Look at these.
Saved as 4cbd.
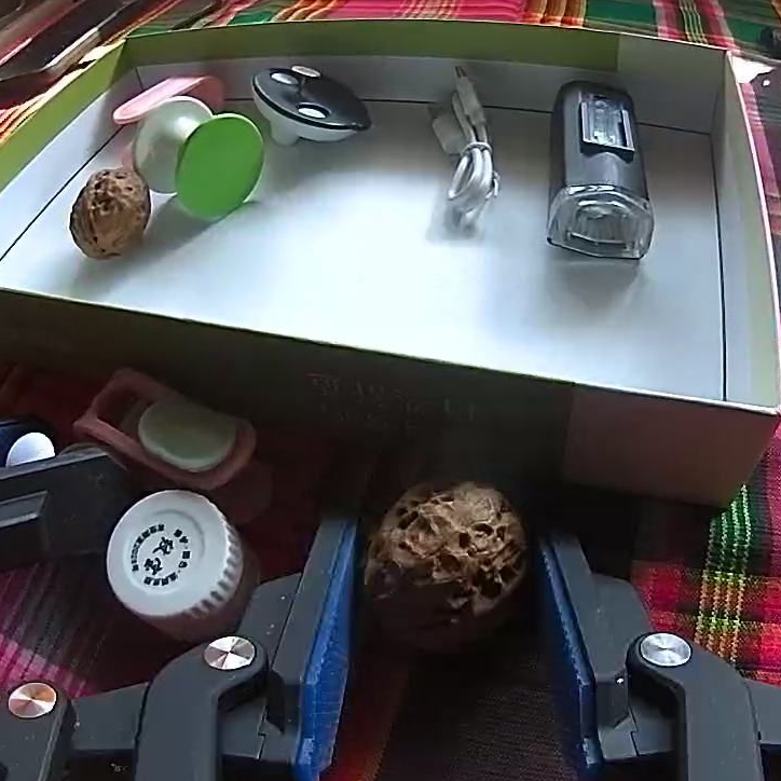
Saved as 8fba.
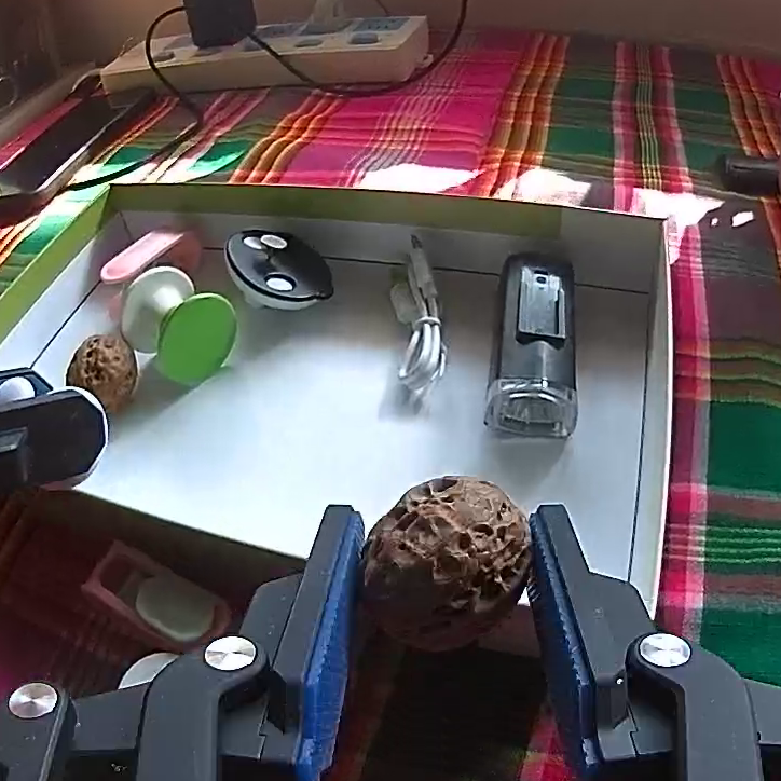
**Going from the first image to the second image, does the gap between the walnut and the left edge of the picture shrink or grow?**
grow

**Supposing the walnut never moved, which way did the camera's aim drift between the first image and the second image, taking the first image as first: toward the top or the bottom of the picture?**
the top

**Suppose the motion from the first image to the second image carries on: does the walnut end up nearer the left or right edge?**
right

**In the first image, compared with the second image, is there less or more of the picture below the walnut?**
more

